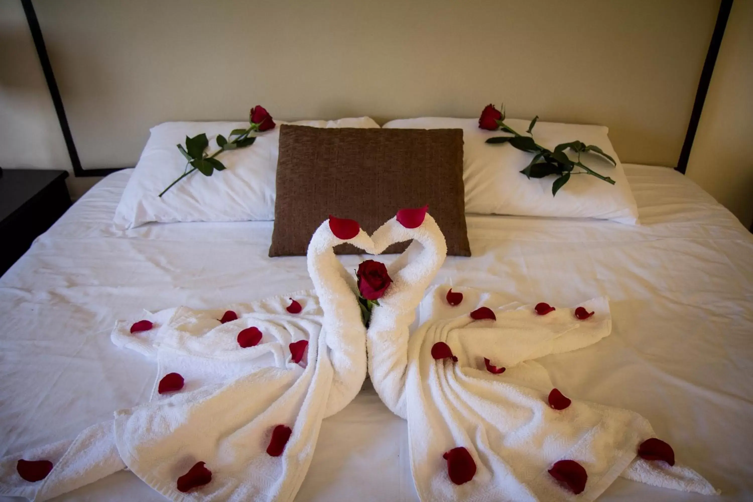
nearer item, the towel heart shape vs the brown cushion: The towel heart shape.
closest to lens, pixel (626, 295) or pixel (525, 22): Pixel (626, 295).
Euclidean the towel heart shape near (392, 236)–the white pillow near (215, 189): 0.79 m.
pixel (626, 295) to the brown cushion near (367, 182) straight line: 0.69 m.
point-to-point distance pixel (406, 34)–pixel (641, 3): 0.69 m.
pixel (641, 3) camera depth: 2.09 m.
